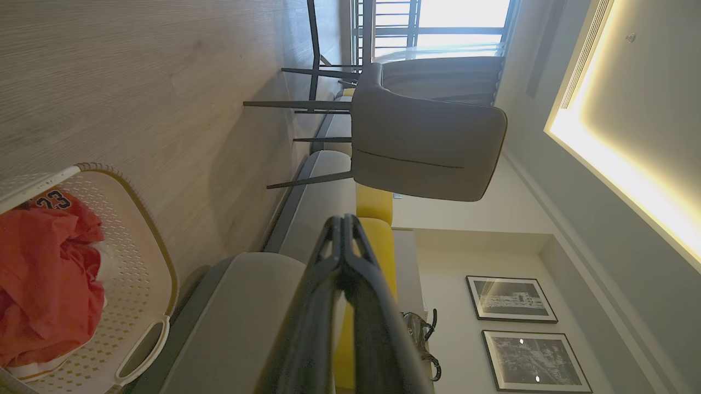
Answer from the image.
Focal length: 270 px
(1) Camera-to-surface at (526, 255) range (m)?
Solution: 2.91 m.
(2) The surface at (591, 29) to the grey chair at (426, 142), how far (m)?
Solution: 2.71 m.
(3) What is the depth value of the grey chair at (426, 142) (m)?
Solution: 0.97 m.
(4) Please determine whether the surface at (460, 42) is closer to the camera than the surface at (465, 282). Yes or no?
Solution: No.
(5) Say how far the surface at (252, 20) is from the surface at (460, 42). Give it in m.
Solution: 3.68 m.
